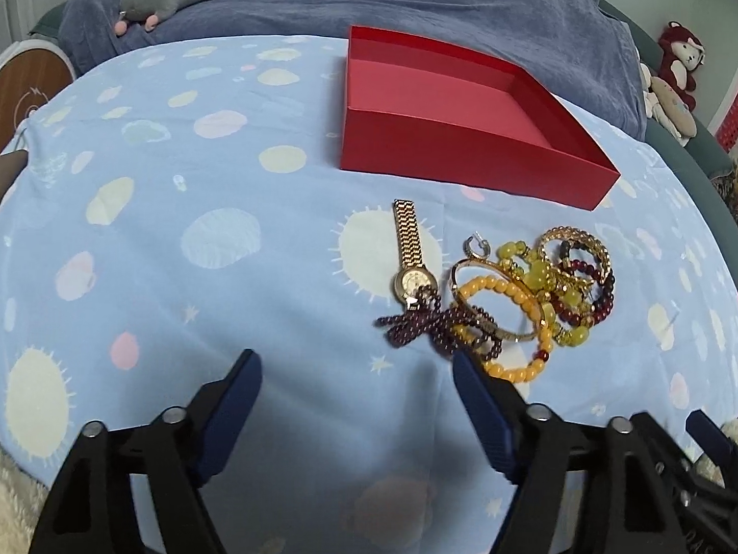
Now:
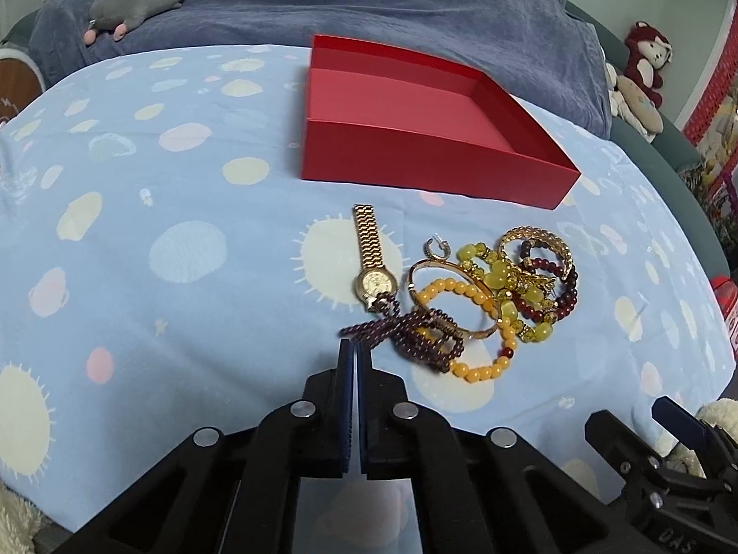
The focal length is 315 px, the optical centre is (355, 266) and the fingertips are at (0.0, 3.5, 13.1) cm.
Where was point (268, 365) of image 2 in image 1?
[300, 357]
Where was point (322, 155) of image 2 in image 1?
[362, 145]
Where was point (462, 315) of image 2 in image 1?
[502, 315]
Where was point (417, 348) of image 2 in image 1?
[454, 346]
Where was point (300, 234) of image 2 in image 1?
[338, 224]
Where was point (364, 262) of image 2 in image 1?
[403, 260]
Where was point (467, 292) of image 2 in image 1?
[508, 291]
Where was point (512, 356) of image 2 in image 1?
[547, 359]
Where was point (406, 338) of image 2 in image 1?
[444, 335]
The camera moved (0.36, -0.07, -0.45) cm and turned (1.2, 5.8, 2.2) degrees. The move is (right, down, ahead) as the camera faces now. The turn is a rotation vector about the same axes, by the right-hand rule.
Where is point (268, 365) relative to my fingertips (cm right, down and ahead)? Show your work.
In image 1: (300, 357)
Lens distortion: small
Without the rotation = (300, 357) rotated by (-1.2, -5.8, -2.2) degrees = (270, 369)
Shift in y = 369 - 365 = 4 px, too small to triangulate
Depth by eye ≈ 13.6 cm
Right of the camera ≈ -4.0 cm
Down from the camera ≈ 4.6 cm
From the fingertips = (right, down, depth) - fingertips = (-4.0, 4.6, 13.6) - (0.0, 3.5, 13.1) = (-4.0, 1.1, 0.5) cm
If I closed now, would that point be between the fingertips? maybe
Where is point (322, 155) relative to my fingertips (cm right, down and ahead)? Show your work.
In image 1: (362, 145)
Lens distortion: small
Without the rotation = (362, 145) rotated by (-1.2, -5.8, -2.2) degrees = (326, 153)
Shift in x = 326 - 322 = 4 px, too small to triangulate
Depth by eye ≈ 19.6 cm
Right of the camera ≈ -2.1 cm
Down from the camera ≈ -7.2 cm
From the fingertips = (right, down, depth) - fingertips = (-2.1, -7.2, 19.6) - (0.0, 3.5, 13.1) = (-2.1, -10.7, 6.5) cm
If I closed now, would that point be between the fingertips? no
